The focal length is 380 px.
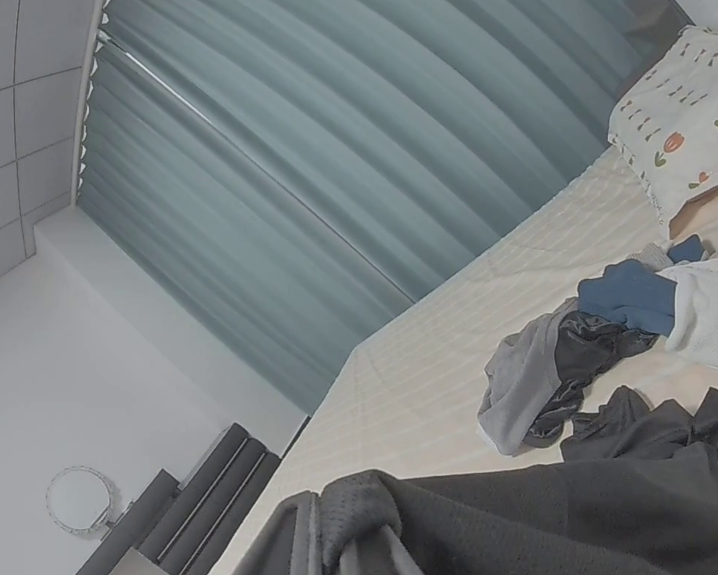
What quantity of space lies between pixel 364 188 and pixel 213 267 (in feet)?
4.402

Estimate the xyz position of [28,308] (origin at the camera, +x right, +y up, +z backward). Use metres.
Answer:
(-2.794, -0.172, -2.538)

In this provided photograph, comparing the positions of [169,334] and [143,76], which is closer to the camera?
[143,76]

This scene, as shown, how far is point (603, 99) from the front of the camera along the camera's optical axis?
1274 mm

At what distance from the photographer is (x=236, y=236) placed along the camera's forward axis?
234.1cm

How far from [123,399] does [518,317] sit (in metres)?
3.033

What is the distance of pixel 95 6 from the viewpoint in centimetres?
164.3

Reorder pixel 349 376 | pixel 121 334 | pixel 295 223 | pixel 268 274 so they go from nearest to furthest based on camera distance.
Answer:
pixel 349 376 → pixel 295 223 → pixel 268 274 → pixel 121 334

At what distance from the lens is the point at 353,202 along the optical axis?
1914mm

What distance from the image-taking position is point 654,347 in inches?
19.47

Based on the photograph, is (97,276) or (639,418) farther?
(97,276)

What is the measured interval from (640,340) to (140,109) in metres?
2.636

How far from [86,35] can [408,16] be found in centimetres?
198.7

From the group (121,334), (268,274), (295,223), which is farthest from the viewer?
(121,334)

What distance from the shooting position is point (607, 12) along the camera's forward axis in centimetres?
109.8

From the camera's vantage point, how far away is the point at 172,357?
275.1 centimetres

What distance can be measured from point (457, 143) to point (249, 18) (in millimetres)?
1127

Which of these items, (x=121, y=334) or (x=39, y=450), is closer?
(x=39, y=450)

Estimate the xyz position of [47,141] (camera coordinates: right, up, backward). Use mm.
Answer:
(-2181, 1063, -2090)

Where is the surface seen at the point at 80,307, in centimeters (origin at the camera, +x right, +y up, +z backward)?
(-242.6, -16.8, -281.8)

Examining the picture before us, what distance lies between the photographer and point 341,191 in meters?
1.905

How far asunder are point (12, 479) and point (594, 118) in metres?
4.029

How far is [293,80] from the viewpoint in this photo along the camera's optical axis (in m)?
1.656
